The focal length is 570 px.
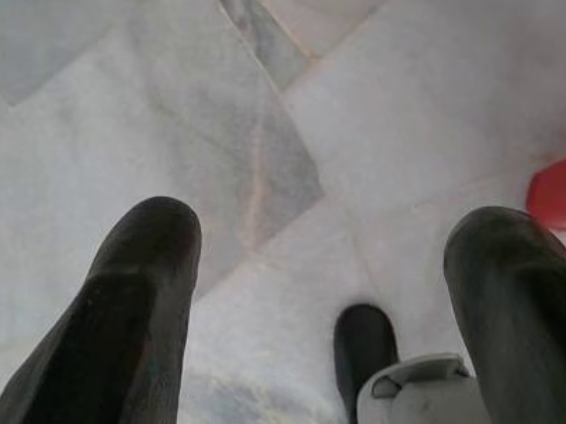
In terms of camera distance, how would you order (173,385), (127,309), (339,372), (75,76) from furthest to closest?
1. (75,76)
2. (339,372)
3. (173,385)
4. (127,309)

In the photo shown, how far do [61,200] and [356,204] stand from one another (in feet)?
1.205

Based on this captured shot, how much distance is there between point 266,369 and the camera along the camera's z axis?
676mm

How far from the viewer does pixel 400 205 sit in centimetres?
68.1

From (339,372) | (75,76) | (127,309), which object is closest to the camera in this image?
(127,309)

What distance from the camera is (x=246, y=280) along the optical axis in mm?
687

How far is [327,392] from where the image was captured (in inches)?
26.35

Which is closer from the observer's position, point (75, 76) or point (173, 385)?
point (173, 385)

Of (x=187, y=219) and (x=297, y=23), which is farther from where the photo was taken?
(x=297, y=23)

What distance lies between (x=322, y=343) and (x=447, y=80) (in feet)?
1.149

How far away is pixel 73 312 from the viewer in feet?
0.222

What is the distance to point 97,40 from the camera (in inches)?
28.61

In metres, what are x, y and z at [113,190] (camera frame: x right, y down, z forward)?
(-0.213, -0.027, 0.711)

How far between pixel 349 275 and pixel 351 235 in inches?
1.91

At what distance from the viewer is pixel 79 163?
2.350ft

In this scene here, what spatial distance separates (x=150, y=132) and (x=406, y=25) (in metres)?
0.343

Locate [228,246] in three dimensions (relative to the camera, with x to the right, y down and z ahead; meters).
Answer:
(-0.068, 0.042, 0.693)

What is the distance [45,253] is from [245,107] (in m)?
0.308

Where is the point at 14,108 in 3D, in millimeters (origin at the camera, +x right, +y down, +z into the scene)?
(-345, -132, 727)

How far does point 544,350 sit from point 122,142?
0.694 m

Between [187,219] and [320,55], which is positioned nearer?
[187,219]

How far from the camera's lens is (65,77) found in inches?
28.58

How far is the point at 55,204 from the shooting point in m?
0.714
